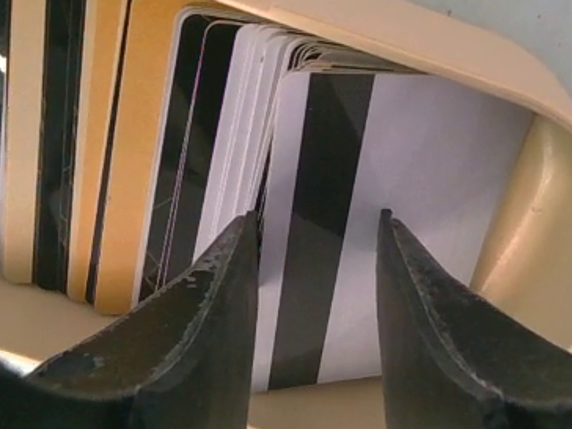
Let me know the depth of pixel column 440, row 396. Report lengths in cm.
6.6 centimeters
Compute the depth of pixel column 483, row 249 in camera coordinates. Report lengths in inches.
6.6 inches
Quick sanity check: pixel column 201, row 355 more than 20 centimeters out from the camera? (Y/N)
N
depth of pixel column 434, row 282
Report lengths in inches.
4.0 inches
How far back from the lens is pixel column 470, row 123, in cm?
13.9 centimeters
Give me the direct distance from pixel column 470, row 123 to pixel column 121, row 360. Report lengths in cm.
9.2 centimeters
